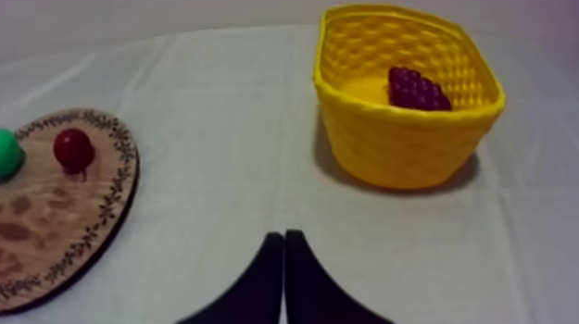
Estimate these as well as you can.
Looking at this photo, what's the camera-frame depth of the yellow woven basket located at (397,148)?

The depth is 288mm.

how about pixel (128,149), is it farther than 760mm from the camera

nope

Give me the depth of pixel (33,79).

Pixel (33,79) sits about 548mm away.

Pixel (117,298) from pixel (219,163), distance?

175mm

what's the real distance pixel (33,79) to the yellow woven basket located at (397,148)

Straight line: 649mm.

